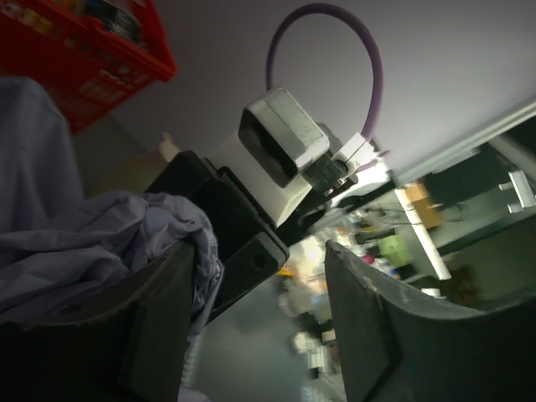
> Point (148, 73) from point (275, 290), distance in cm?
65.2 cm
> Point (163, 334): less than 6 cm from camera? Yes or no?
no
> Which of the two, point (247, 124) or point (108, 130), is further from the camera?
point (108, 130)
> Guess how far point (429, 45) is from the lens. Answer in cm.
65.8 cm
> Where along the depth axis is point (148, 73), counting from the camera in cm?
49.2 cm
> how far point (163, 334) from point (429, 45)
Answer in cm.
75.8 cm
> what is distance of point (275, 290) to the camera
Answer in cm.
92.9 cm
